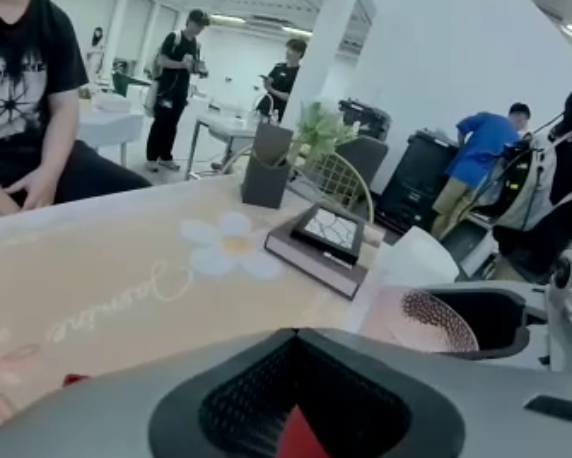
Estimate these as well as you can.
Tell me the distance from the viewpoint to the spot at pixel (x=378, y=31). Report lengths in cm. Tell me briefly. The distance from the camera to the spot at pixel (x=378, y=31) is 245.5cm.
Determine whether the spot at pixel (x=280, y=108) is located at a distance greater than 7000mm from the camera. No
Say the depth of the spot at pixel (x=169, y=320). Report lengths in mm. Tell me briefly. Relative to the camera, the spot at pixel (x=169, y=320) sits at a depth of 243mm.
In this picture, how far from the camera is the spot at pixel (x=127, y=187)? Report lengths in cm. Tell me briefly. The range from the camera to the spot at pixel (x=127, y=187) is 62.2cm.
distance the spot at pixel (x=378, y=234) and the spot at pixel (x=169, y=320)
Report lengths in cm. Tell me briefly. The estimated distance from the spot at pixel (x=169, y=320) to the spot at pixel (x=378, y=234) is 40.9cm.
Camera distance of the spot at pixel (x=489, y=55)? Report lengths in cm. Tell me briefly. The distance from the camera to the spot at pixel (x=489, y=55) is 199.8cm.
